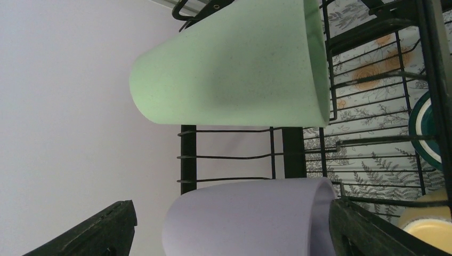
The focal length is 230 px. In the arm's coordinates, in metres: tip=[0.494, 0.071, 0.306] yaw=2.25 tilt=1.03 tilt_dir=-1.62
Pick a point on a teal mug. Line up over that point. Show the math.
Teal mug: pixel (425, 128)
Spot straight below the gripper: (282, 202)
Error right in the image ≈ 0.030 m
Error up in the image ≈ 0.049 m
Image right, in the arm's axes = (cos(yaw), sin(yaw)) = (cos(2.25), sin(2.25)) = (-0.628, 0.778)
Image up, in the arm's axes = (-sin(yaw), cos(yaw)) = (-0.778, -0.628)
Move = error right × image right + error up × image up = 0.030 × (-0.628, 0.778) + 0.049 × (-0.778, -0.628) = (-0.057, -0.007) m
Target = tip + move = (0.494, 0.071) + (-0.057, -0.007) = (0.437, 0.064) m
Length of the move = √((-0.057)² + (-0.007)²) = 0.057 m
Lined up to begin with (within 0.02 m)? 0.057 ≥ 0.02, so no
